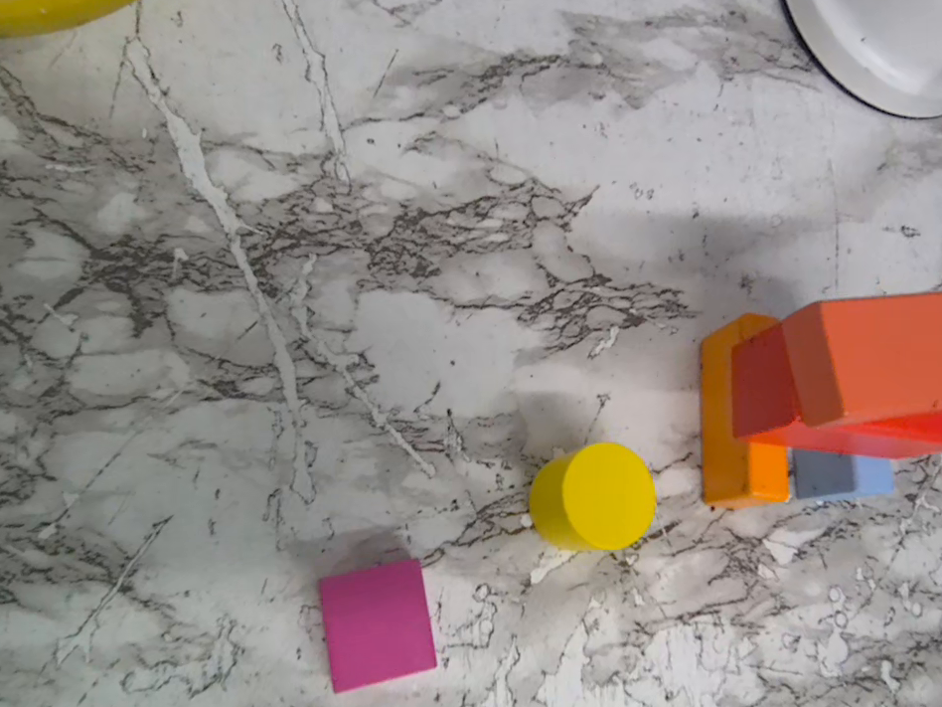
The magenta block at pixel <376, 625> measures 3.0 centimetres across.
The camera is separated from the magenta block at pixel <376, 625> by 19.0 centimetres.
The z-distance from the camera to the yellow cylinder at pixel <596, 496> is 19.6 centimetres.
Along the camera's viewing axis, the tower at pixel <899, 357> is 17.4 centimetres out.
